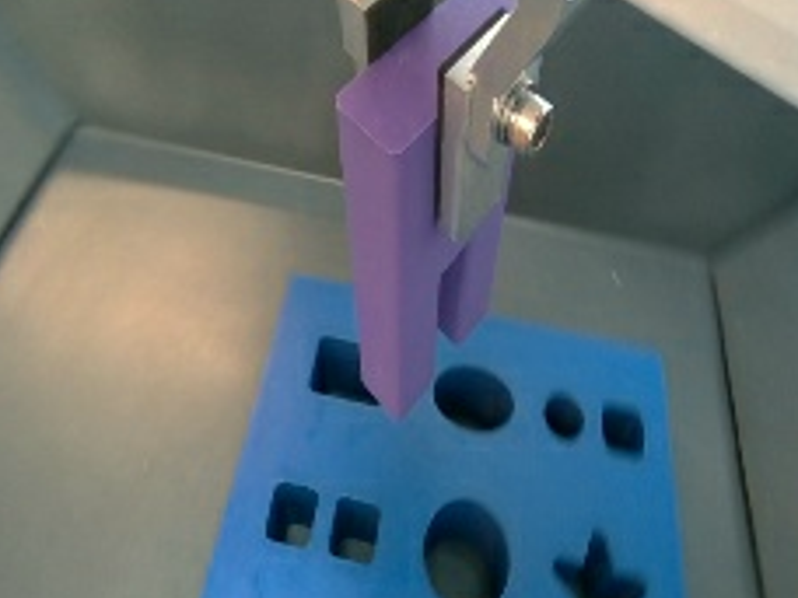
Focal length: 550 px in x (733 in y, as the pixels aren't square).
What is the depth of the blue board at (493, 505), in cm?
28.5
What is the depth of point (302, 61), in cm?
40.6
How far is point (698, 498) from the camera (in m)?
0.339
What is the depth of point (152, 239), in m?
0.417
